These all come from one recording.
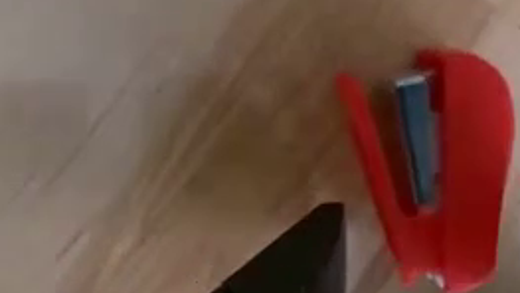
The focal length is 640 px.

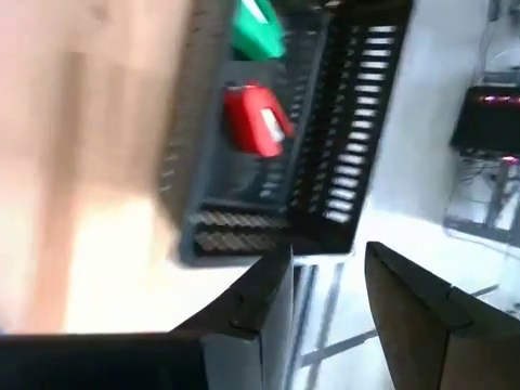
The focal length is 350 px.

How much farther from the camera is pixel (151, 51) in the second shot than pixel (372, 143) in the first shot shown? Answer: 5.4 centimeters
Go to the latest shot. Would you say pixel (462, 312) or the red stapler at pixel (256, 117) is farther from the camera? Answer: the red stapler at pixel (256, 117)
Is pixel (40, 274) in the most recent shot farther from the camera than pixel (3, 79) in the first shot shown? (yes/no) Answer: yes
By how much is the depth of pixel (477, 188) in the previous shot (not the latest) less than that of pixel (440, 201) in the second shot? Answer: 226.3 centimeters
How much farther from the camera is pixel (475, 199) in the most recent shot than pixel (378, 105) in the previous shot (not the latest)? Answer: 223.0 centimeters
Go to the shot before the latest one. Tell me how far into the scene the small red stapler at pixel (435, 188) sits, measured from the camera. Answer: approx. 9.8 centimeters
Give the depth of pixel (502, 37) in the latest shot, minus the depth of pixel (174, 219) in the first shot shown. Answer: 240.6 centimeters
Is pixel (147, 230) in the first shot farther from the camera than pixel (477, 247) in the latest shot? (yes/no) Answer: no
